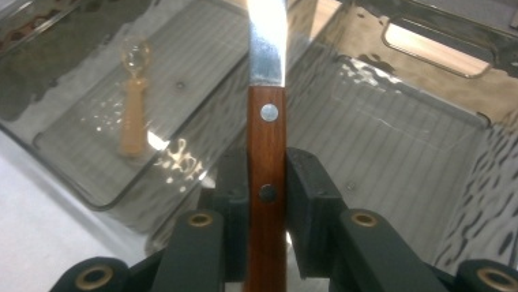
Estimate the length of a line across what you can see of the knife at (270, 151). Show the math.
Actual size ~ 1.2 cm
Edges: (247, 151), (285, 151)
Apparent size = 285 - 247 = 38 px
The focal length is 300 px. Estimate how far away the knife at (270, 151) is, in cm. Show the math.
Depth = focal length * actual size / apparent size = 300 * 1.2 / 38 = 9.5 cm
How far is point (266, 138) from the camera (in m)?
0.09
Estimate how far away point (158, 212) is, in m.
0.22
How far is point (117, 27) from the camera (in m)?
0.29
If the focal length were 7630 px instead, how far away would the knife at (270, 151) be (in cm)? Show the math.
Depth = focal length * actual size / apparent size = 7630 * 1.2 / 38 = 240.9 cm
